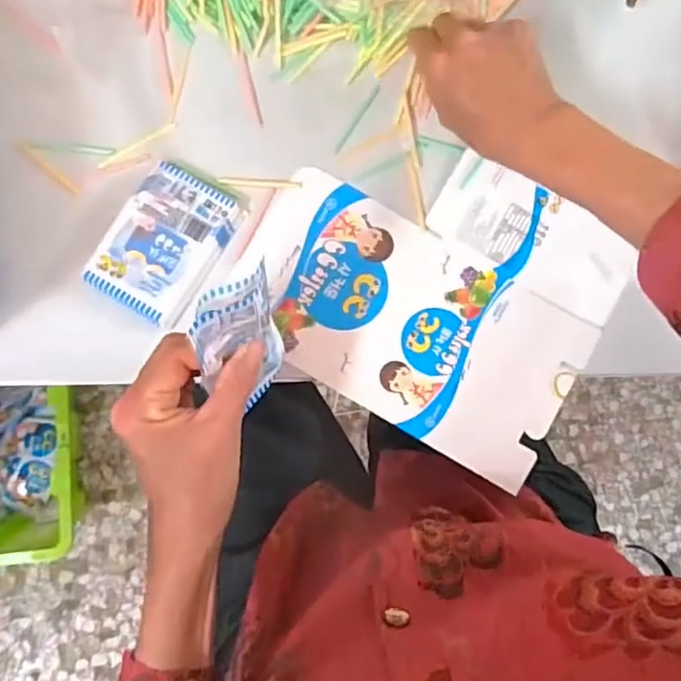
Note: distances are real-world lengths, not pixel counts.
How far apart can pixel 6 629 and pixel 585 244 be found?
1064mm

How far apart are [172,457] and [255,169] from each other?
23.7 centimetres

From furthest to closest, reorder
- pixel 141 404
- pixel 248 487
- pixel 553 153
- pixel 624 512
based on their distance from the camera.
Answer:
pixel 624 512 → pixel 248 487 → pixel 553 153 → pixel 141 404

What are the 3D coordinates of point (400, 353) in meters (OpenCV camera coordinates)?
(0.044, 0.010, 0.449)

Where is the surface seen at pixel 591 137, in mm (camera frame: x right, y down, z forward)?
(155, -125, 378)

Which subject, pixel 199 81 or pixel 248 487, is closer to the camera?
pixel 199 81

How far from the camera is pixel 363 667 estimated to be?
11.95 inches

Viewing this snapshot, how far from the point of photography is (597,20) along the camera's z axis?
0.48 meters

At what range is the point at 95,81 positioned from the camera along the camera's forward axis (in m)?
0.47

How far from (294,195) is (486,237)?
148 mm

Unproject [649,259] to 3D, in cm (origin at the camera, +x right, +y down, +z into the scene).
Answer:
(18.5, -4.8, 36.7)

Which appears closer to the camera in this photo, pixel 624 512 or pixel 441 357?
pixel 441 357

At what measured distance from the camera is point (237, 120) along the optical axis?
466 mm

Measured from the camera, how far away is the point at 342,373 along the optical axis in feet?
1.47

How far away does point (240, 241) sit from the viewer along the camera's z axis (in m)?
0.45

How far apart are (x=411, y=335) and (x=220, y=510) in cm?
19.1

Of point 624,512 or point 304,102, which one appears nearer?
point 304,102

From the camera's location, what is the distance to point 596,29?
48.1cm

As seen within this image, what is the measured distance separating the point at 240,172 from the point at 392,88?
0.440 ft

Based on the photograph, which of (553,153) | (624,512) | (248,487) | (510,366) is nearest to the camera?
(553,153)

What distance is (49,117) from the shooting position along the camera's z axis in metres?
0.46

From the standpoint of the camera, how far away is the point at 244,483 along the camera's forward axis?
0.54m

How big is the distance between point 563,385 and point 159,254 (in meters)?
0.31
